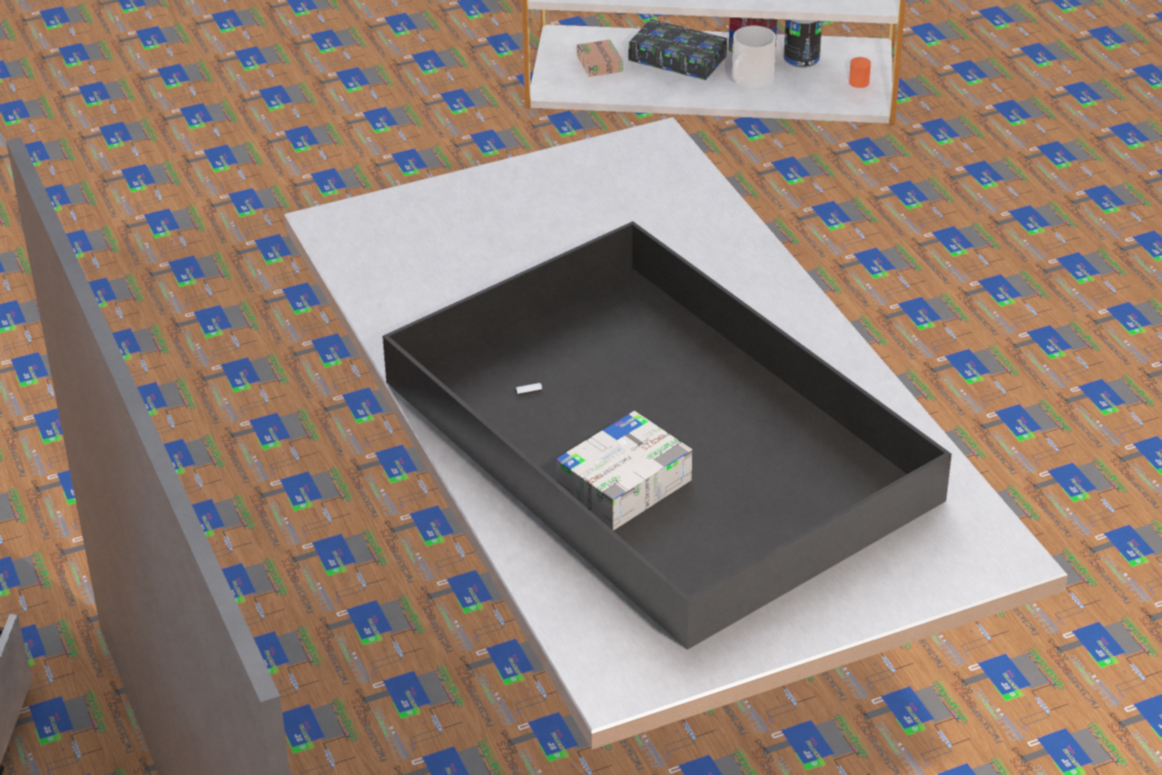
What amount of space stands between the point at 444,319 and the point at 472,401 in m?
0.116

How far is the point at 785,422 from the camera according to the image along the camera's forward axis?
2.942 metres

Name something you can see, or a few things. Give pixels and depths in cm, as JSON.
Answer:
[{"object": "box", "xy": [625, 469], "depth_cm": 280.0}]

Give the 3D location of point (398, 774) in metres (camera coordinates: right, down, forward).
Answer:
(-0.260, 0.553, 3.393)

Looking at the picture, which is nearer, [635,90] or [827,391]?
[827,391]

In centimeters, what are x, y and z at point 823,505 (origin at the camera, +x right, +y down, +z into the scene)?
(28.8, 14.1, 282.2)

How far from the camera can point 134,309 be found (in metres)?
4.246

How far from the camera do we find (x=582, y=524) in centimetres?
273.0

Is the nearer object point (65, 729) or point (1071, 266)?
point (65, 729)

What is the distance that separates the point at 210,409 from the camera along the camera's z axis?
402.8cm

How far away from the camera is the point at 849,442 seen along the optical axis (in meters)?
2.911

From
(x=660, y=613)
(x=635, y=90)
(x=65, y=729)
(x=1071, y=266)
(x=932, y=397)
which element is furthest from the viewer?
(x=635, y=90)

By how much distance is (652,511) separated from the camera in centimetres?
281.7

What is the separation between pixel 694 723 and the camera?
3.464 metres

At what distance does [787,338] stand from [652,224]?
392 mm

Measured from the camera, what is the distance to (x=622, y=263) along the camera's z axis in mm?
3176

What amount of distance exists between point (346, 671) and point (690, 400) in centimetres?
85.8

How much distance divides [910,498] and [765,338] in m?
0.329
